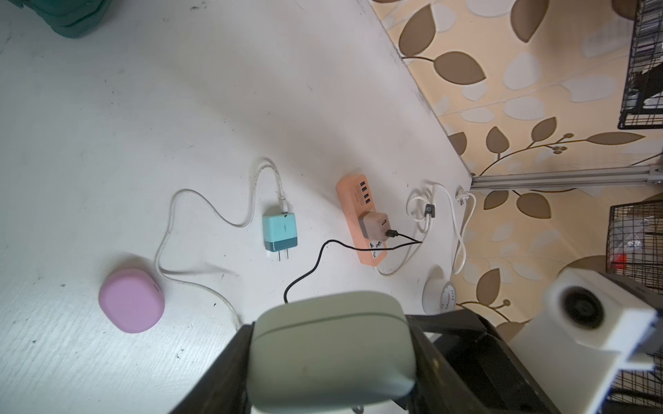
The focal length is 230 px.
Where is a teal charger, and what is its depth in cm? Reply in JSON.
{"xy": [279, 227], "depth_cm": 30.5}
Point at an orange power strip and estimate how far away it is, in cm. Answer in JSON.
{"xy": [355, 196], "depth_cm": 38.7}
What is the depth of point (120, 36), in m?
0.22
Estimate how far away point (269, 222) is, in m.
0.30
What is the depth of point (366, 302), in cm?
8.6
